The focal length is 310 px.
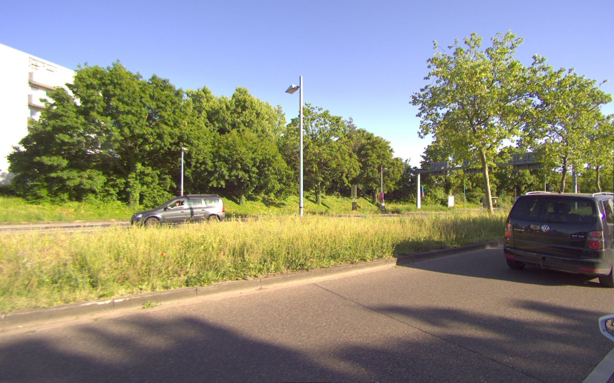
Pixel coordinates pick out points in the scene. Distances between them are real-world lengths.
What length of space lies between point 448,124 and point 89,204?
97.2 feet

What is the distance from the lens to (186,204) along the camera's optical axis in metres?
15.6

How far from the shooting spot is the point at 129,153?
2909 centimetres

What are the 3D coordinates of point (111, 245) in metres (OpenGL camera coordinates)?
(-3.48, -0.87, -5.55)

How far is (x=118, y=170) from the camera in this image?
2946cm

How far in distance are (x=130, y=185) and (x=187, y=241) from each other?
86.9 feet

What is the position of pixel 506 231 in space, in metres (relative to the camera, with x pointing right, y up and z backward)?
(3.43, -0.64, -5.48)

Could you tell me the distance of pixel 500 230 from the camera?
564cm

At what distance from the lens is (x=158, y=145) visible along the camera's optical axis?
90.2ft

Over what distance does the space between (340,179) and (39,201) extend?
35.3m

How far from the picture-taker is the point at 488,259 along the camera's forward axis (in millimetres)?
6130

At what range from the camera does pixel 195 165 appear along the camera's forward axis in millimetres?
31886

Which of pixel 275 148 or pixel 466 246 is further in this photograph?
pixel 275 148

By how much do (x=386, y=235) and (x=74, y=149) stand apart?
31356 millimetres

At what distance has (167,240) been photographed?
5.99m

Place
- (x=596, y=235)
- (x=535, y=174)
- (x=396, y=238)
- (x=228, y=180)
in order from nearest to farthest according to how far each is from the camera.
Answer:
1. (x=596, y=235)
2. (x=396, y=238)
3. (x=228, y=180)
4. (x=535, y=174)

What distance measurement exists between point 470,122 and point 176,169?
2853 centimetres

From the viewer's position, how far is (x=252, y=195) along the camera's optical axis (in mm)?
38053

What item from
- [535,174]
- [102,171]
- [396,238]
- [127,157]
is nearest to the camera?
[396,238]

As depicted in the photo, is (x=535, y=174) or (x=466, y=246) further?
(x=535, y=174)

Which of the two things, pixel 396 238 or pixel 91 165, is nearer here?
pixel 396 238

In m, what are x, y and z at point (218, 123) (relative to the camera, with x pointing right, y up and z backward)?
(-12.99, 9.62, -44.89)

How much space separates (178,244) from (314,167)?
3791cm
